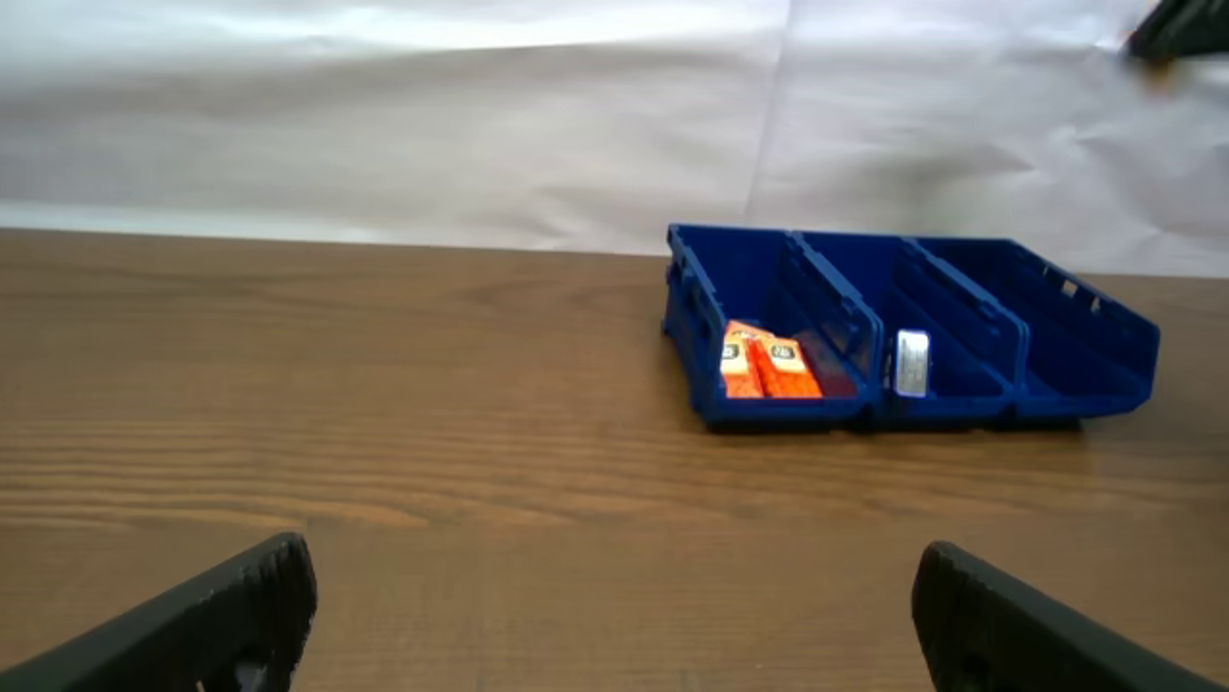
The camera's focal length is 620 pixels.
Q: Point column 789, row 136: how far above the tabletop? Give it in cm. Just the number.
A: 12.3
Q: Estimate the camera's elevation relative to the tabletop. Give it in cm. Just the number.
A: 24.5
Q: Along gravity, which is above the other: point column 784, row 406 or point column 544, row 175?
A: point column 544, row 175
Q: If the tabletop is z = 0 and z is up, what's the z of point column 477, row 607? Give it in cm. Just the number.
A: 0.0
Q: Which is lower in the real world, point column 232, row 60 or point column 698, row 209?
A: point column 698, row 209
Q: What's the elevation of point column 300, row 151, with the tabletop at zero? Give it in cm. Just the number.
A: 8.3
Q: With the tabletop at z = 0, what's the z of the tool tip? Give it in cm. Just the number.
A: 16.4
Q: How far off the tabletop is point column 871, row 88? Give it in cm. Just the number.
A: 17.0
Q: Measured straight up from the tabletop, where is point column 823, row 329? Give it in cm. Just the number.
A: 4.9
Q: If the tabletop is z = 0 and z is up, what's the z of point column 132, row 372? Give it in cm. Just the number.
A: 0.0
